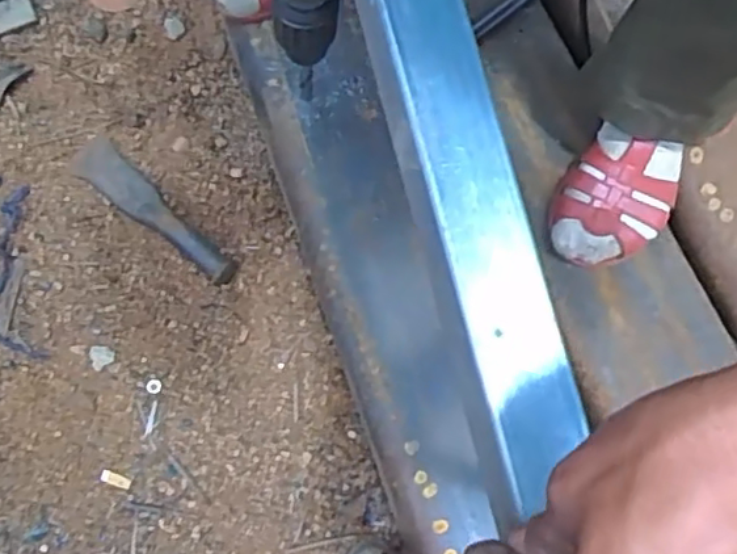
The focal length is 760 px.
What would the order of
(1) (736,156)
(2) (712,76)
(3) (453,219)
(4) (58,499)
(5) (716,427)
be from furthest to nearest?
(1) (736,156) > (4) (58,499) > (2) (712,76) > (3) (453,219) > (5) (716,427)

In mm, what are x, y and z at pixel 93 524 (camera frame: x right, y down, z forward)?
(-259, 233, 697)

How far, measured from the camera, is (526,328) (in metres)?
0.32

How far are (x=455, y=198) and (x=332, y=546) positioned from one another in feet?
1.60

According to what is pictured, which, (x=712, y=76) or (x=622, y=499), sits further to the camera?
(x=712, y=76)

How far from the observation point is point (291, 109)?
0.75 metres

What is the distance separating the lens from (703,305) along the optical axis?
0.72 metres

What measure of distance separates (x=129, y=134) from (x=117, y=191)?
0.08 metres

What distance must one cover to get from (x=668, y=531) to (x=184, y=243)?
639 mm

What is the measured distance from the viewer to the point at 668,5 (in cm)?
57.1

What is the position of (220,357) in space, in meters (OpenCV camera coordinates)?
(-0.151, 0.082, 0.764)

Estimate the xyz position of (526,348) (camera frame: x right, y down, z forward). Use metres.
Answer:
(0.064, 0.029, 0.319)

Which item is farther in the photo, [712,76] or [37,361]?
[37,361]

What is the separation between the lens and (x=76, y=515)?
27.52 inches

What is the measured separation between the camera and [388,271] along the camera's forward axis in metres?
0.69

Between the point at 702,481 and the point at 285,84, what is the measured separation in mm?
639

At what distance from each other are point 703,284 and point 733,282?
27mm

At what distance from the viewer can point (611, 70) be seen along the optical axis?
0.65m

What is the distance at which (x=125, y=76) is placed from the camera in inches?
34.16

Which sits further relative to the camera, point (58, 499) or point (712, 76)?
point (58, 499)

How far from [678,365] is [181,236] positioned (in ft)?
1.60

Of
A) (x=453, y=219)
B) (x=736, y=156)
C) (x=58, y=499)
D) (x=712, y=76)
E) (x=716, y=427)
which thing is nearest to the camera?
(x=716, y=427)

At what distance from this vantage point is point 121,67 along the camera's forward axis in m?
0.87
